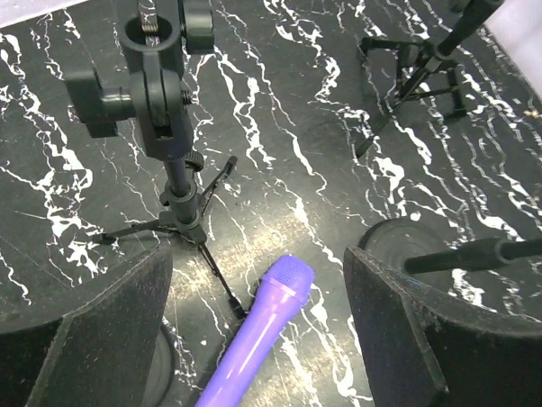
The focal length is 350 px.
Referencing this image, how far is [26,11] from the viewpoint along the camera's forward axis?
394 millimetres

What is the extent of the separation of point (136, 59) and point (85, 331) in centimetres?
8.7

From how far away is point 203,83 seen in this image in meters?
0.415

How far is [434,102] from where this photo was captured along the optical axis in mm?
462

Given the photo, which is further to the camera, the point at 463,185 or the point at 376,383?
the point at 463,185

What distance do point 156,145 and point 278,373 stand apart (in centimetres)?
29.3

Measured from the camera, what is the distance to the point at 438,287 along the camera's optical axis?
0.384 metres

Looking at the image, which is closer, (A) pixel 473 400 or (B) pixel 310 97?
(A) pixel 473 400

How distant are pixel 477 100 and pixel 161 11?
47.6 cm

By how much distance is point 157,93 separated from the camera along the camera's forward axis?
111mm

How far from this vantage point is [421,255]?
38.2 centimetres

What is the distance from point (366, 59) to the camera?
0.462 meters

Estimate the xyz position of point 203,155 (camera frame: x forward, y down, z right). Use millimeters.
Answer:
(392, -53, -75)

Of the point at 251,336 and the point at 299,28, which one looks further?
the point at 299,28

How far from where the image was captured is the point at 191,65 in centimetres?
41.8

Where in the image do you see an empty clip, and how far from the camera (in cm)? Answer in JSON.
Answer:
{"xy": [156, 78], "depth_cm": 11.2}

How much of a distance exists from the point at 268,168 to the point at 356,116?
5.21 inches

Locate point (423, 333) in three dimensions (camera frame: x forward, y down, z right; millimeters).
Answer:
(77, 28, 33)
